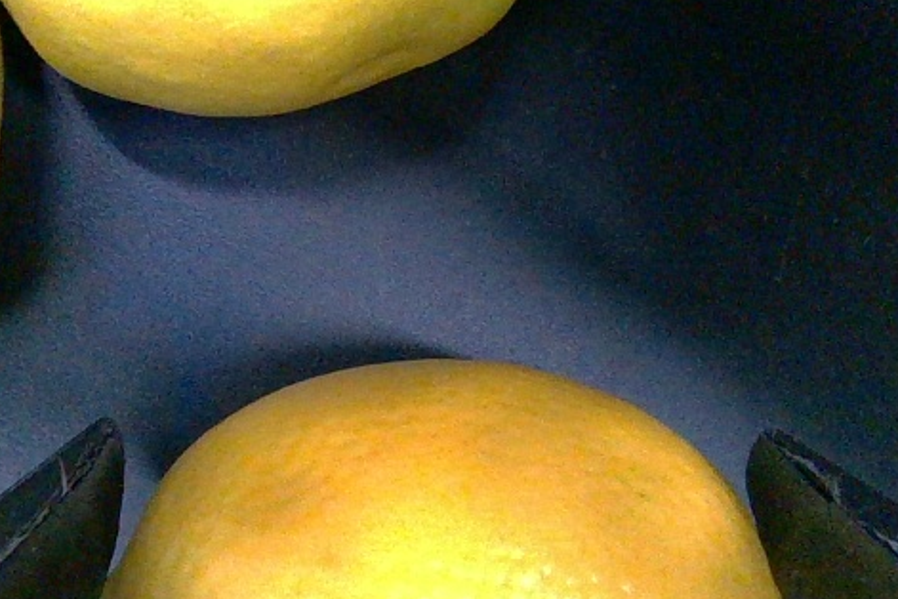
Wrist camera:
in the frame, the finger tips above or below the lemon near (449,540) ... above
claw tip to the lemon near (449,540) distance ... 2.6 centimetres
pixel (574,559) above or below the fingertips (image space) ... below
